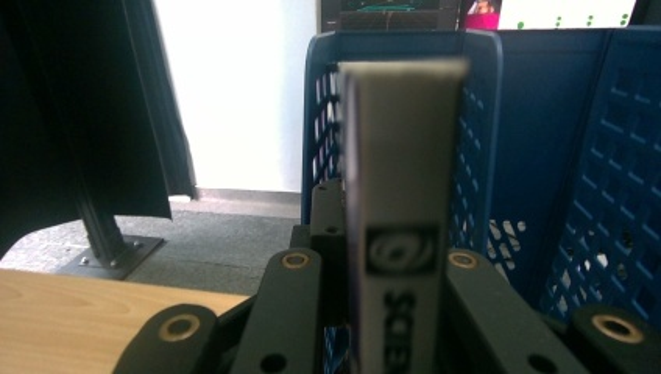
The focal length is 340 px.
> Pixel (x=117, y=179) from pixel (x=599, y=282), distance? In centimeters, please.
Roughly 152.2 centimeters.
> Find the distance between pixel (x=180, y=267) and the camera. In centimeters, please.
It's about 141.8 centimeters away.
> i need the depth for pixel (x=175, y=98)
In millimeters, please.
1712 millimeters, roughly.
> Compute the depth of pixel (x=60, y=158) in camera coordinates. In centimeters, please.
Pixel (x=60, y=158) sits about 125.7 centimeters away.
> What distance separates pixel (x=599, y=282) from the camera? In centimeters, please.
I'd say 19.7 centimeters.
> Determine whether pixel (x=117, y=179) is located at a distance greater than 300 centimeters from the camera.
no
